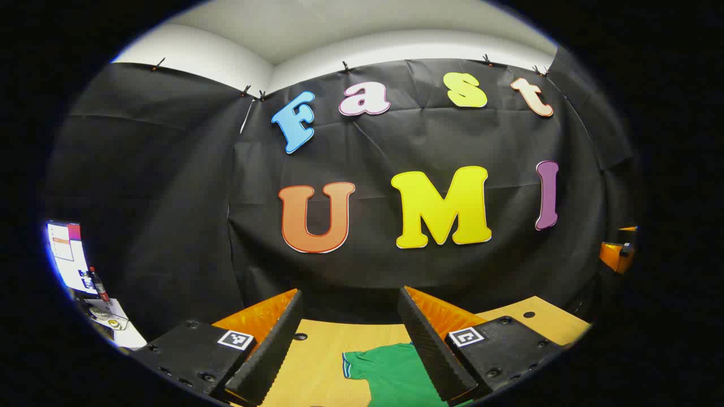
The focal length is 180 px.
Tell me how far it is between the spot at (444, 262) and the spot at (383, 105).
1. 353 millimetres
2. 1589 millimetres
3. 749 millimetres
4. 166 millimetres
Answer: 3
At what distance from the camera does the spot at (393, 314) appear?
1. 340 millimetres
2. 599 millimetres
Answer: 2
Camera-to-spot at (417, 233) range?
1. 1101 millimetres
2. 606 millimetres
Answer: 2
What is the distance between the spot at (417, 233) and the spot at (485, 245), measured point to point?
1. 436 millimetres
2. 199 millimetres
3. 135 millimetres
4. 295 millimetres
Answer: 4
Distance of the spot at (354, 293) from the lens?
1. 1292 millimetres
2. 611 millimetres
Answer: 2
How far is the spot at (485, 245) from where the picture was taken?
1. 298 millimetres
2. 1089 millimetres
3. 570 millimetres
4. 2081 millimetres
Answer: 3
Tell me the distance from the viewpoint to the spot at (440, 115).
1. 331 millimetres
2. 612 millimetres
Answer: 2
